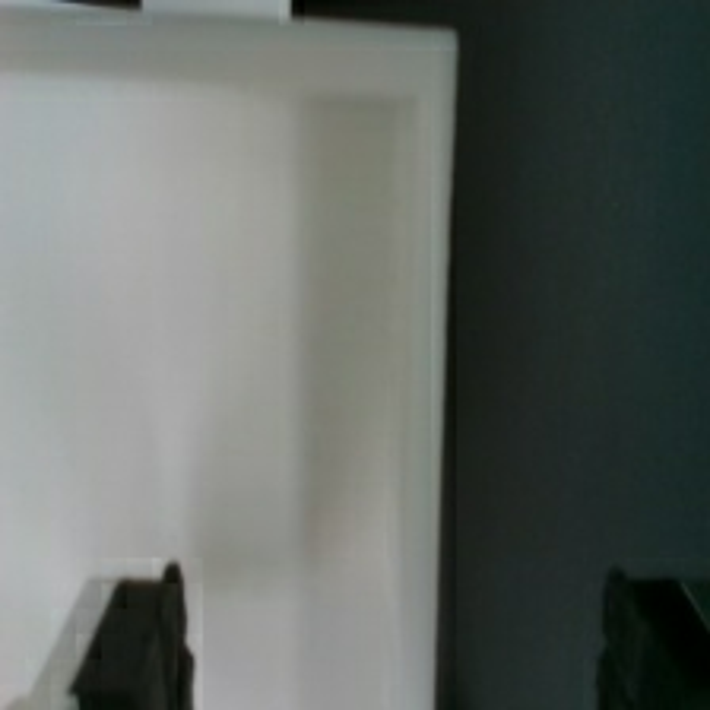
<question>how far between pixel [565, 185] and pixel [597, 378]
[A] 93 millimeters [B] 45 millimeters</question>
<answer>[B]</answer>
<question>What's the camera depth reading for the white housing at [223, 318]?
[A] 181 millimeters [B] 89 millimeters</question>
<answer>[A]</answer>
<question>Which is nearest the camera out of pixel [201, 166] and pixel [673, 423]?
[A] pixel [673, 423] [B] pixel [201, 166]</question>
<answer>[B]</answer>
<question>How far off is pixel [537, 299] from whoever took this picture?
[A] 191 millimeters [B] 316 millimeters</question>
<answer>[A]</answer>
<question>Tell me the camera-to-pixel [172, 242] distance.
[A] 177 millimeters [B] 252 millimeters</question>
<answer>[A]</answer>
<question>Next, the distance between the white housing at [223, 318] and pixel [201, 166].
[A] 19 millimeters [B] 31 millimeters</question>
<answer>[B]</answer>
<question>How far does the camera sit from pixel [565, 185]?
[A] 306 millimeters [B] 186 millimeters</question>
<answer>[B]</answer>
